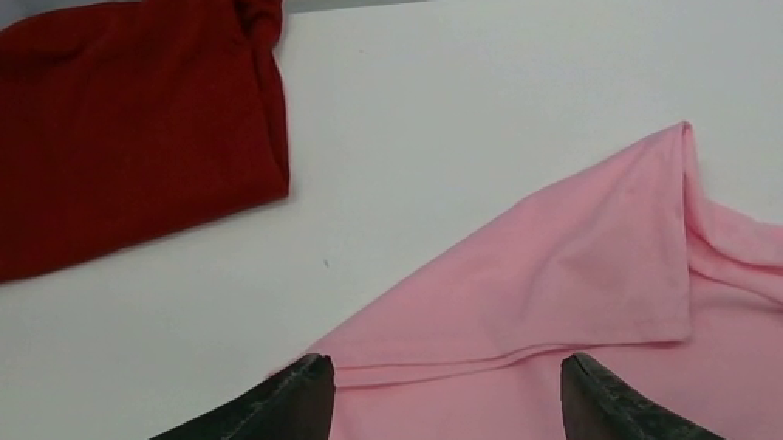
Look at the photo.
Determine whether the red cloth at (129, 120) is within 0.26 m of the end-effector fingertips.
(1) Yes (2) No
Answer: (2) No
